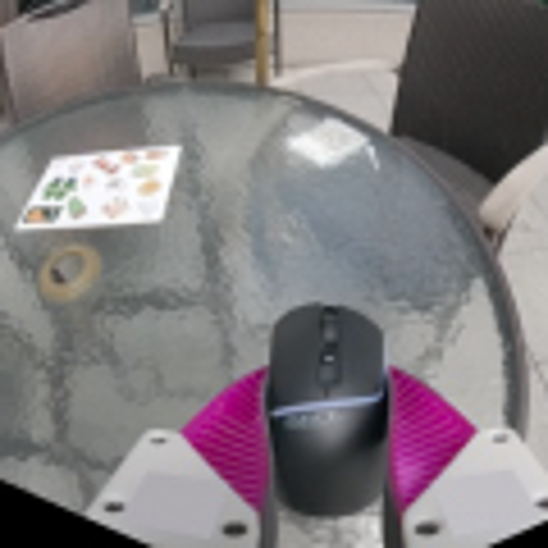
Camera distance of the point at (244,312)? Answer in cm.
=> 35.7 centimeters
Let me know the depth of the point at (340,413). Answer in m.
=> 0.126 meters
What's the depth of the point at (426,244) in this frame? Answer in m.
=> 0.400 meters
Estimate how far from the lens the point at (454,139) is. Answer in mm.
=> 990 millimeters
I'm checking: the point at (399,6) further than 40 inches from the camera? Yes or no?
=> yes
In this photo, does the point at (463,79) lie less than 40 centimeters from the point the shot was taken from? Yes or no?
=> no
